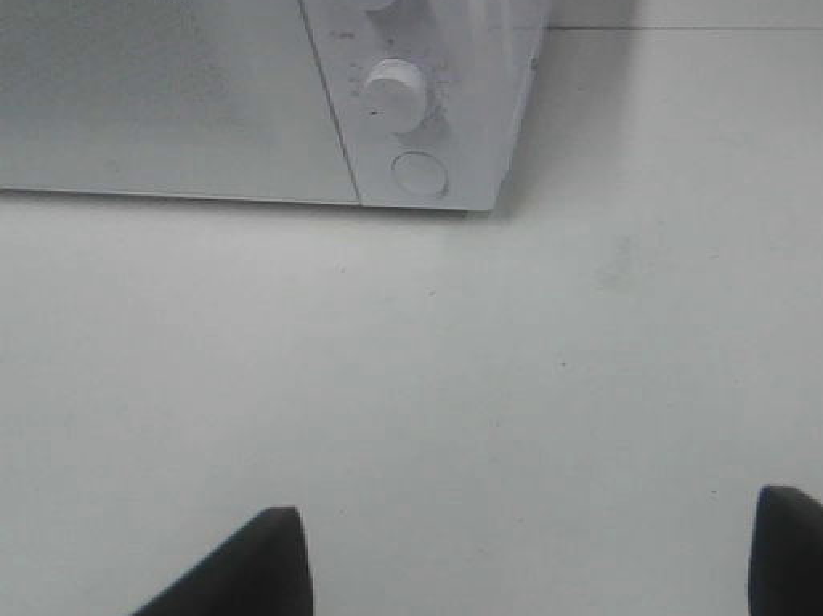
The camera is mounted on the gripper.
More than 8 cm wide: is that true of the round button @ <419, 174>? no
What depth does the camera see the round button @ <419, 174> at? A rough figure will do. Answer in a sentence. The round button @ <419, 174> sits about 51 cm away.
